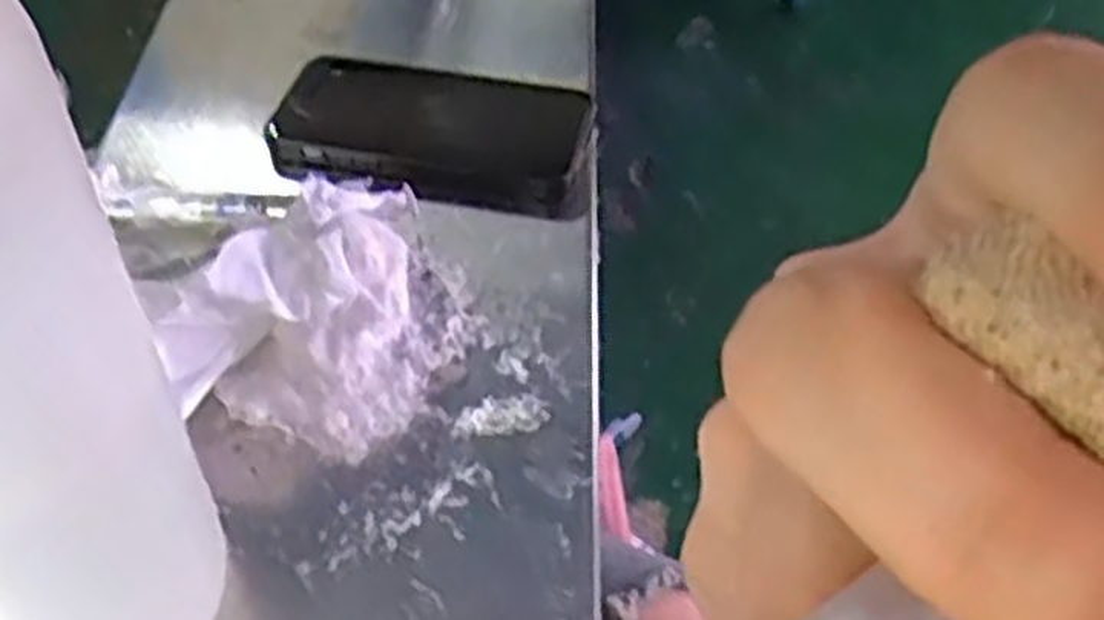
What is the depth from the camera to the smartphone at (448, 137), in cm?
55.0
